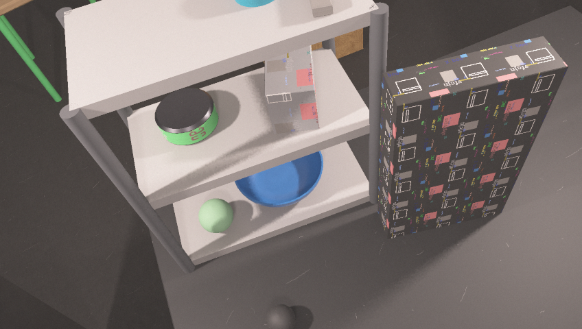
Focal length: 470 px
Input: Is the box near x=460, y=133 in front of the spot at pixel x=412, y=190, as seen from the camera?
Output: yes
Input: Quick one: depth of the can near x=187, y=116? Roughly is fine.
Output: approximately 64 cm
Input: quick q: the ball near x=215, y=215 under 200 cm from the cam?
Output: yes
Input: Give me the depth of the spot at pixel x=226, y=234. Roughly is fine.
Output: approximately 77 cm
Input: farther from camera: the spot at pixel x=481, y=202 than the spot at pixel x=219, y=188?
Output: no
Input: How far off is the spot at pixel x=343, y=192 from whoever took this picture? Roughly is fine.
Output: approximately 79 cm
Input: Please verify whether the lens is less than 100 cm from the spot at pixel x=486, y=6.
Output: no
